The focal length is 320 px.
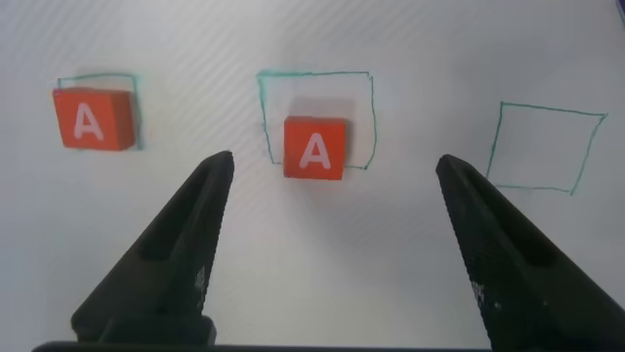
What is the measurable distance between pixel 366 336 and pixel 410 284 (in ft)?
0.171

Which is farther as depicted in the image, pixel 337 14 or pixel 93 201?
pixel 93 201

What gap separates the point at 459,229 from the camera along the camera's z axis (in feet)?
0.359

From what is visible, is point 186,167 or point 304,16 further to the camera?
point 186,167

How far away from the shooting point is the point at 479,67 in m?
0.153

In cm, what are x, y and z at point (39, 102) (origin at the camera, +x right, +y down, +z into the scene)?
(-14.8, -4.2, 17.1)

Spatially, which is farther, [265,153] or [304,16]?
[265,153]

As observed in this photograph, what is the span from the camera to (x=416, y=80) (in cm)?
15.7

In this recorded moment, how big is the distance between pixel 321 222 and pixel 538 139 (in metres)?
0.124

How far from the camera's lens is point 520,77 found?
0.505ft

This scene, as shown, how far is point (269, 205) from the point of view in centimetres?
18.6

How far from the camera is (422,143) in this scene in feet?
0.551

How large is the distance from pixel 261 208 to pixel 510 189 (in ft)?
0.462

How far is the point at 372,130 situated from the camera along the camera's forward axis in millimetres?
167

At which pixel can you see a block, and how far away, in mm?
(314, 147), 156 mm

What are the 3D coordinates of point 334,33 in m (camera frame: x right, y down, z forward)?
(0.012, -0.070, 0.151)

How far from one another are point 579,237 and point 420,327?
0.110 m

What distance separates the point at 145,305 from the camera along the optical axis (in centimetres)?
6.6
